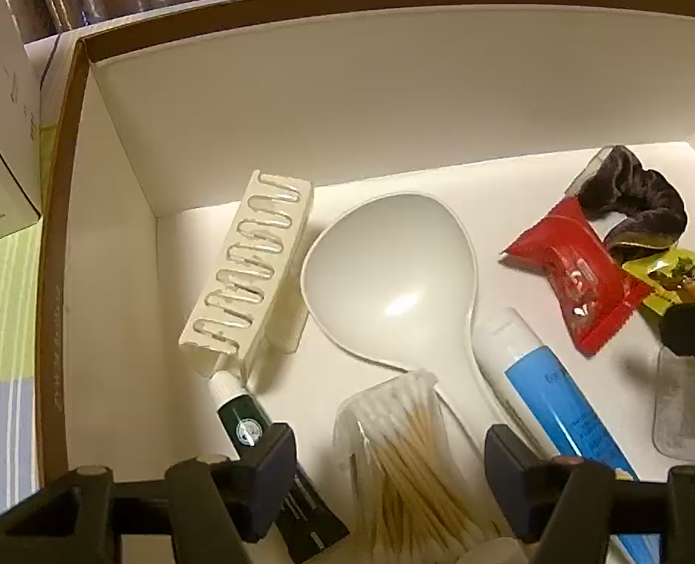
Query: The cotton swabs at x=402, y=482 and the container at x=402, y=75: which is further from the camera? Reply in plain English.
Result: Between the cotton swabs at x=402, y=482 and the container at x=402, y=75, the more distant from the lens is the container.
Query: The spot at pixel x=101, y=308 and the spot at pixel x=357, y=97: which is further from the camera? Reply in plain English.
Result: Between the spot at pixel x=101, y=308 and the spot at pixel x=357, y=97, the more distant from the lens is the spot at pixel x=357, y=97.
Query: The spot at pixel x=541, y=143 and the spot at pixel x=354, y=418: which is further from the camera? Reply in plain English.
Result: Between the spot at pixel x=541, y=143 and the spot at pixel x=354, y=418, the more distant from the lens is the spot at pixel x=541, y=143.
Query: The spot at pixel x=588, y=350 and the spot at pixel x=423, y=503: which is further from the camera? Reply in plain English.
Result: Between the spot at pixel x=588, y=350 and the spot at pixel x=423, y=503, the more distant from the lens is the spot at pixel x=588, y=350.
Query: how far the cotton swabs at x=402, y=482 from the container at x=402, y=75
Roughly is fine. Reply in plain English.
Result: The 3D distance between the cotton swabs at x=402, y=482 and the container at x=402, y=75 comes to 7 inches.
Query: Please tell me the depth of the spot at pixel x=82, y=230 as seen from the camera. Roughly is fine. Reply in plain English.
Result: The spot at pixel x=82, y=230 sits 6 inches from the camera.
